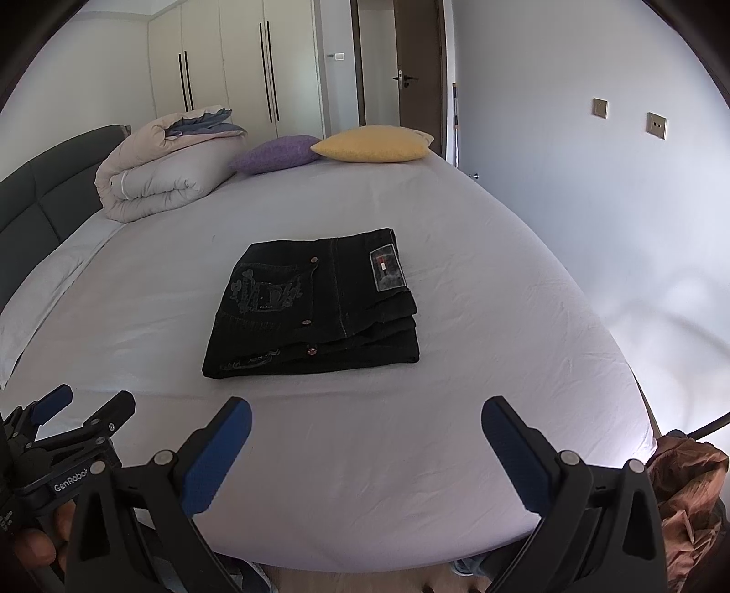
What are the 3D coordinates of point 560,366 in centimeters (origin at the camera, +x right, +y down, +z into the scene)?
(21.9, 5.4, 25.9)

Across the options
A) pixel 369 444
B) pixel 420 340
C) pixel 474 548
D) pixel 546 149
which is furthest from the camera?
pixel 546 149

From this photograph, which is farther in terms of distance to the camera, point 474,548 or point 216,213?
point 216,213

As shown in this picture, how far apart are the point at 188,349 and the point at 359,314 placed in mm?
239

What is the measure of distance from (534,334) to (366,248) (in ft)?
0.876

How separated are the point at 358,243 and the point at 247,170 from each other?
89.7cm

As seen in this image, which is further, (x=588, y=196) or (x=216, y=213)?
(x=588, y=196)

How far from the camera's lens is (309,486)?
0.203 meters

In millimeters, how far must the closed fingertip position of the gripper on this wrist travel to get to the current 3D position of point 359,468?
122

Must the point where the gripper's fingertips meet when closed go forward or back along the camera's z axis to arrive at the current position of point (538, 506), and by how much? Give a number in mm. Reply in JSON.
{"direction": "back", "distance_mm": 67}

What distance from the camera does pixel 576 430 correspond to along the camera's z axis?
0.204 m

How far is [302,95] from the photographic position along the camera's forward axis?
1.914 metres

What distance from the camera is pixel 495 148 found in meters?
1.875

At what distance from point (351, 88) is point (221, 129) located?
7.110ft

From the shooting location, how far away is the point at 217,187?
3.192 ft

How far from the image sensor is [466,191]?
641 millimetres

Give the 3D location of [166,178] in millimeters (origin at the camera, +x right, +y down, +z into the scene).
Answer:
(-782, -551, 797)

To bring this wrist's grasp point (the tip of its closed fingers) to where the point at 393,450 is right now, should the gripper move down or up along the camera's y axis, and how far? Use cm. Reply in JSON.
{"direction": "down", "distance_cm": 7.7}

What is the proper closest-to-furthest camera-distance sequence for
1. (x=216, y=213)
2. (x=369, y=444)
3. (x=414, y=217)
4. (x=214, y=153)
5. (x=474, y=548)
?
(x=474, y=548)
(x=369, y=444)
(x=414, y=217)
(x=216, y=213)
(x=214, y=153)

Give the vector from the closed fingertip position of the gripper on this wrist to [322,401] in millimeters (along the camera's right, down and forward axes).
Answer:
(-43, 43, 133)

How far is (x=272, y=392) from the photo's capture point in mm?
272

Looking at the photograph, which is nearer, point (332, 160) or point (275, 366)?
point (275, 366)

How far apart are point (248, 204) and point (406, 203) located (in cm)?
44.8

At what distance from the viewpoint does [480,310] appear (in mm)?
331

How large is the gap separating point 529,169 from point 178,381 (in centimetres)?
213.2

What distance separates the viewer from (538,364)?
267 mm

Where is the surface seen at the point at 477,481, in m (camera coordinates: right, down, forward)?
(0.093, 0.135, 0.192)
